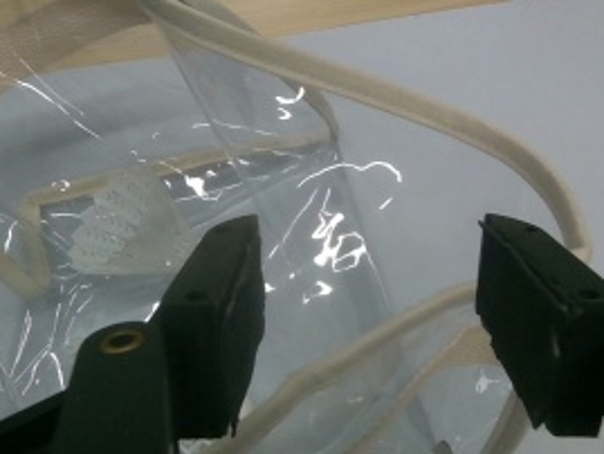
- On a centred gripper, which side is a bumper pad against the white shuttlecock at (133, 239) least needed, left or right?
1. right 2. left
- 1
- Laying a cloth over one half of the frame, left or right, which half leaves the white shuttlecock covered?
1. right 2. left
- 2
